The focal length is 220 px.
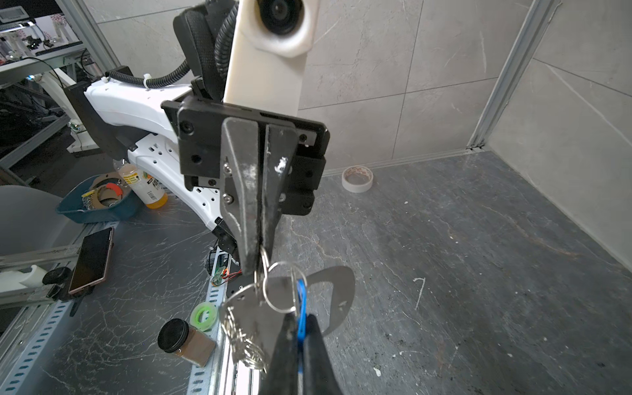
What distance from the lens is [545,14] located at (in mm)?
522

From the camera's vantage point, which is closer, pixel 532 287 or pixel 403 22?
pixel 532 287

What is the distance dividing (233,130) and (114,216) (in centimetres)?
74.9

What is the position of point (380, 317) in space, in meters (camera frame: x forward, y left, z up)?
(0.422, -0.150, -0.215)

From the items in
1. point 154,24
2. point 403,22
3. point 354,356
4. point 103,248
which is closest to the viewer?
point 354,356

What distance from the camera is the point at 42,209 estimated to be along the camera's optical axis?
83.7cm

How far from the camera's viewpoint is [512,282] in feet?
1.423

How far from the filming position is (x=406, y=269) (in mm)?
477

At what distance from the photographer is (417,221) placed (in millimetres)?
555

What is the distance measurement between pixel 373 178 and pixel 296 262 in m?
0.344

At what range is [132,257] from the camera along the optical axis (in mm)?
584

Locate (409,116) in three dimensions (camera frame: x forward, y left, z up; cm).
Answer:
(69.2, -33.7, 24.0)

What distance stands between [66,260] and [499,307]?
1.001 metres

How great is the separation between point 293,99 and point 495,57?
2.504ft

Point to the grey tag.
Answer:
(336, 294)

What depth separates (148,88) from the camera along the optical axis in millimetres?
302

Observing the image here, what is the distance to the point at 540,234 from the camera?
493mm

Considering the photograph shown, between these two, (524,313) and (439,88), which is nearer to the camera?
(524,313)

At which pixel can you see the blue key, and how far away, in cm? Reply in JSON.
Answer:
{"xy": [302, 310], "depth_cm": 9.2}
